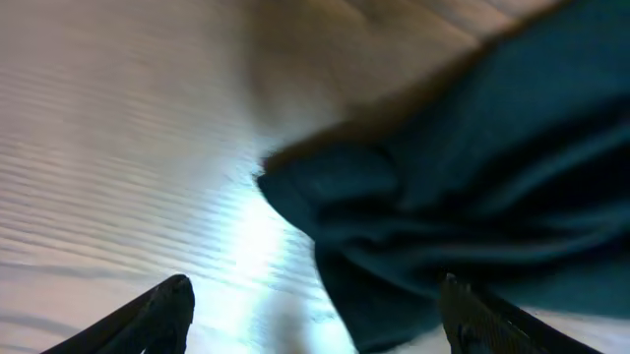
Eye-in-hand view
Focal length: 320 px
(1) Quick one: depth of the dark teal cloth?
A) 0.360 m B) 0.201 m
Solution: B
